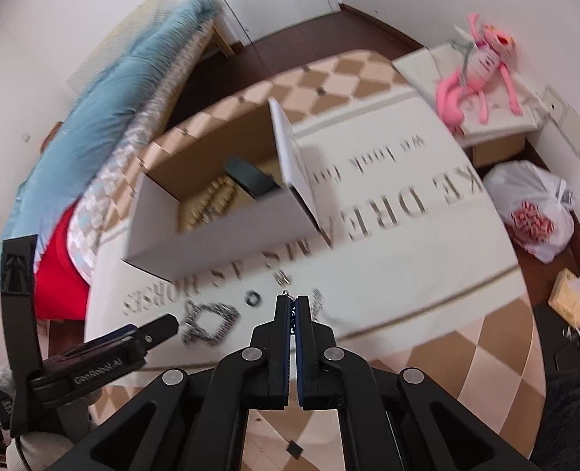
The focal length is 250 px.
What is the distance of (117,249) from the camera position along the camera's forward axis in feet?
1.149

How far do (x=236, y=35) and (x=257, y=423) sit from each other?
8.204ft

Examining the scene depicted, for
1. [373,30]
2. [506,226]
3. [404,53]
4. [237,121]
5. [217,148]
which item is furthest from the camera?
[373,30]

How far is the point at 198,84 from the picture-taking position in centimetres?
170.4

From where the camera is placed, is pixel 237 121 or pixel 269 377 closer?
pixel 269 377

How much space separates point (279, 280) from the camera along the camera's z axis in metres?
0.217

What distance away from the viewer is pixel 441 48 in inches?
22.35

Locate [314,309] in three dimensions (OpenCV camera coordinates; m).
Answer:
(0.019, 0.058, 0.195)

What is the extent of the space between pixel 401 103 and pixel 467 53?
56.6 centimetres

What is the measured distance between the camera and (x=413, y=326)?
0.160 meters

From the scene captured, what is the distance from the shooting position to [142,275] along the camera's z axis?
0.294 m

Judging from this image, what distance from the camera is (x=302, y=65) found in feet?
4.060

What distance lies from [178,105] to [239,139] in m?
1.864

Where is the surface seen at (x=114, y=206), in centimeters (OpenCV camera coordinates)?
(-35.2, -5.8, 42.1)

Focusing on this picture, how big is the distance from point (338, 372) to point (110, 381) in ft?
0.448

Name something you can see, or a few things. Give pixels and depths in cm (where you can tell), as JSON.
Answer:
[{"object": "thin chain", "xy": [292, 316]}, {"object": "pink plush toy", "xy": [476, 77], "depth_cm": 46.4}]

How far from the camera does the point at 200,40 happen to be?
1.108 meters

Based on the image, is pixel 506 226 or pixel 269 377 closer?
pixel 269 377
